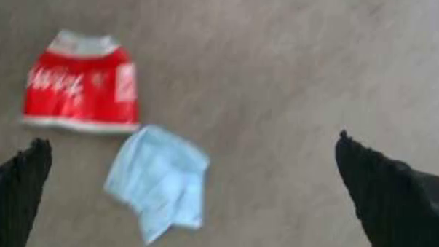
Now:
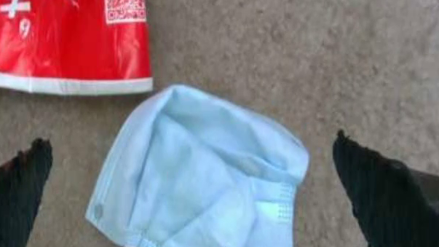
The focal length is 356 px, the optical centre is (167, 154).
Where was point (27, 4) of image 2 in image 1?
[80, 89]
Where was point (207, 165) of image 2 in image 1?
[161, 162]
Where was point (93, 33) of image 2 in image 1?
[110, 103]
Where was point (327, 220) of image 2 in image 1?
[218, 194]
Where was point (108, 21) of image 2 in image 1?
[117, 98]
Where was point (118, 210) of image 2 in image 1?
[120, 183]
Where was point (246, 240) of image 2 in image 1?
[178, 197]
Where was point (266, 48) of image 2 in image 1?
[194, 115]
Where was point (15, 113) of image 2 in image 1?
[69, 140]
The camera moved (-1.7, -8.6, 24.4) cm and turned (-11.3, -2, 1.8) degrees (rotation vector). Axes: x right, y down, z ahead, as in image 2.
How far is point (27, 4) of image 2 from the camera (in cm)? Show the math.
In image 1: (80, 89)
Lens distortion: small, but non-square pixels can throw off triangulation
Estimated depth ~ 23.4 cm
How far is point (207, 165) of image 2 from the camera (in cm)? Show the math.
In image 1: (161, 162)
Lens distortion: small
With the camera's turn undone = (161, 162) rotated by (11.3, 2, -1.8) degrees = (173, 91)
Shift in y = 91 - 165 = -74 px
Pixels from centre = 91 - 154 = -63 px
Depth = (focal length * move down - pixels from centre * move ahead) / shift = (356 * (-8.6) - (-63) * 24.4) / (-74) = (-3061.6 - (-1537.2)) / (-74) = -1524.4 / (-74) = 20.6 cm
